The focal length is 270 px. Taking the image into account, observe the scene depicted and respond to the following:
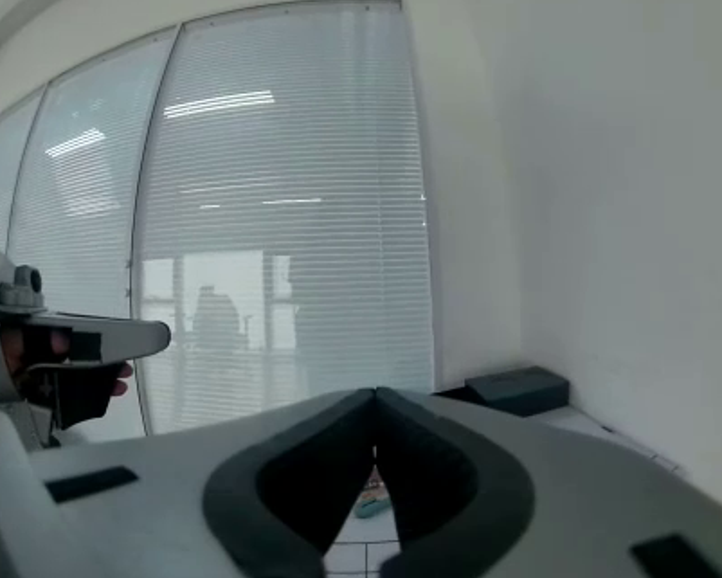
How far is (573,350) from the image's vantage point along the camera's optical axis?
563 mm

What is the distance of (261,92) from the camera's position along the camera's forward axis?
0.830m

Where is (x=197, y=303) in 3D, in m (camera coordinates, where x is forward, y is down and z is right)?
(0.842, 0.056, -0.545)

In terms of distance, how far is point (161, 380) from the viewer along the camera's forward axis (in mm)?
844

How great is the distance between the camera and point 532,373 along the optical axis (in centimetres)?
66.9

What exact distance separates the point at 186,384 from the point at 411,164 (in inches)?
42.14

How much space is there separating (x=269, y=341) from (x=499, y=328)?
0.730 meters

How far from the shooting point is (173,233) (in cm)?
83.7

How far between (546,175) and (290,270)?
0.800 m

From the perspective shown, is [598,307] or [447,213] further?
[447,213]

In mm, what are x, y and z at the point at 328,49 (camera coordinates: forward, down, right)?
(827, -926, -140)

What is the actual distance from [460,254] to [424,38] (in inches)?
34.74

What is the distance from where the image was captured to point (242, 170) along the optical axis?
2.741ft

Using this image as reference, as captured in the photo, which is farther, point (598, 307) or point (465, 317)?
point (465, 317)

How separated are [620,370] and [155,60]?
192.0 centimetres

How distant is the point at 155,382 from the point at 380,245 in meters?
0.932

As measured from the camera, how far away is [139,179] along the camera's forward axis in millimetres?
823

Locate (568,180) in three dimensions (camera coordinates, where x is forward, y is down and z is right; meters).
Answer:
(0.526, -0.254, 0.504)

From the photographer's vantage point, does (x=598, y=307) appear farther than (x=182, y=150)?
No

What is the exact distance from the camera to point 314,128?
2.733 feet

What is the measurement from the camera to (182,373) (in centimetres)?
84.4
